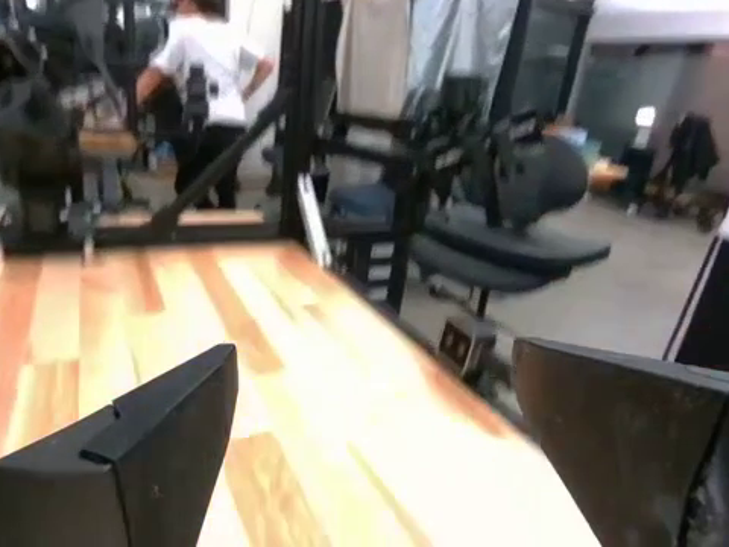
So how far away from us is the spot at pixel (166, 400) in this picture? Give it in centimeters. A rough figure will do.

Close to 8 cm.

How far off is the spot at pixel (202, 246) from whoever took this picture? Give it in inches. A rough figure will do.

Depth: 30 in.

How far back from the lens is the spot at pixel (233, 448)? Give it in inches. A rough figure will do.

14 in.

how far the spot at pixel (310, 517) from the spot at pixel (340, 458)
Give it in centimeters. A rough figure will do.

Somewhere around 7 cm.

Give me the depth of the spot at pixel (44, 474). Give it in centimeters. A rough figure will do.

About 5 cm.

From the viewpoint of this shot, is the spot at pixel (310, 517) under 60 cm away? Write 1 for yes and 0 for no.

1

